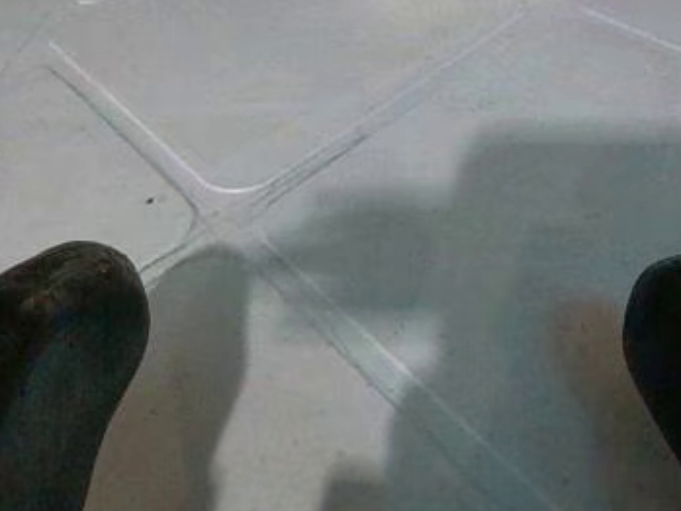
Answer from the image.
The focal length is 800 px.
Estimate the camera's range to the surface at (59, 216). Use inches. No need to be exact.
Around 6 inches

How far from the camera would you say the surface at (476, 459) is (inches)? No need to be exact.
Around 4 inches

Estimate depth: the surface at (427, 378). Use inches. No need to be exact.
Around 5 inches

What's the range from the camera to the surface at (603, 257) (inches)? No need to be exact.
Around 5 inches

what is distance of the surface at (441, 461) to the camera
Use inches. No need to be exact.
Around 4 inches

